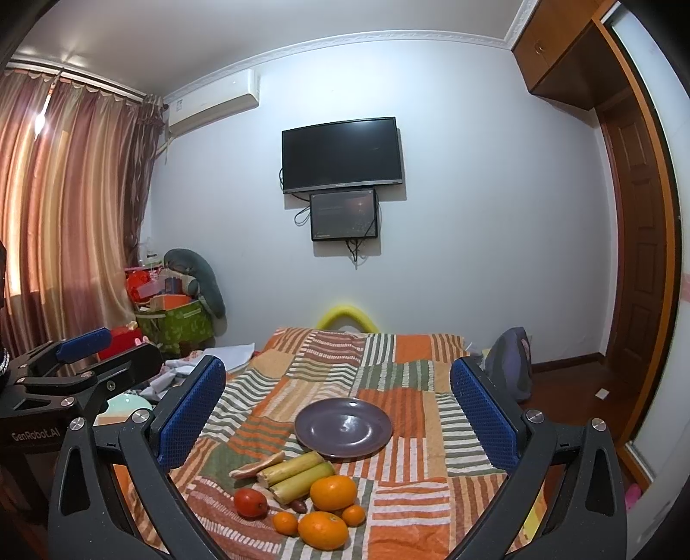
Input: Which has more distance from the camera: the point at (317, 407) or the point at (118, 239)?
Output: the point at (118, 239)
Input: depth of the point at (138, 170)
Round it.
Output: approx. 1.6 meters
Input: In this picture, how far from the camera is the point at (251, 451)? Round it.
Output: approx. 0.4 meters
Input: which is deeper the point at (145, 153) or the point at (257, 456)
Output: the point at (145, 153)
Input: what depth is the point at (501, 375) at
Round it.
Output: approx. 1.3 meters
Input: How distant is the point at (251, 451) from the point at (501, 375)? Round it.
Output: approx. 1.4 meters
